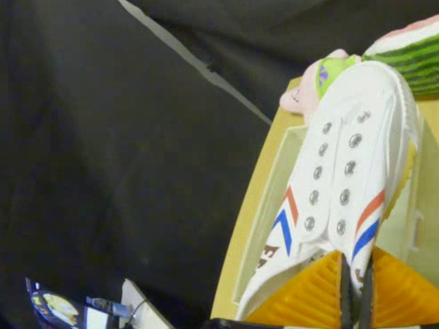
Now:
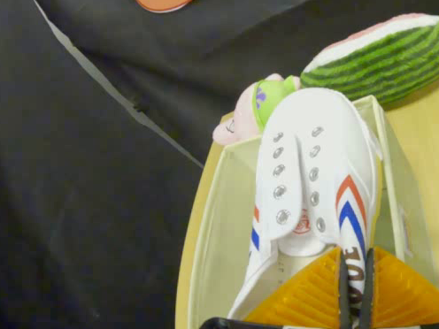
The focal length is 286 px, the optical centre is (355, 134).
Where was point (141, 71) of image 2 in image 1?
[213, 38]
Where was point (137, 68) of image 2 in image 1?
[209, 36]
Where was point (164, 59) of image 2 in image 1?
[235, 29]
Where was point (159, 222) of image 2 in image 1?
[224, 173]
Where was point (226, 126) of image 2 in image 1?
[292, 95]
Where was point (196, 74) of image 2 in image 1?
[268, 43]
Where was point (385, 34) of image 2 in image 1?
out of view
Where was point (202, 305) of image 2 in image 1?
[246, 259]
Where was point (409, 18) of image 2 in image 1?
out of view
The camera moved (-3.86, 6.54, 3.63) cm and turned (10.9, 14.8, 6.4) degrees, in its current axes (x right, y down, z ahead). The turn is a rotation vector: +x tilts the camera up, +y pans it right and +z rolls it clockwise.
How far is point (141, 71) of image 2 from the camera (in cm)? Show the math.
Match in image 1: (213, 38)
Lens distortion: too large to triangulate
Estimated depth: about 63.0 cm
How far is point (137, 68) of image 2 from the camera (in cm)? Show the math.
Match in image 1: (209, 36)
Lens distortion: too large to triangulate
Estimated depth: about 62.1 cm
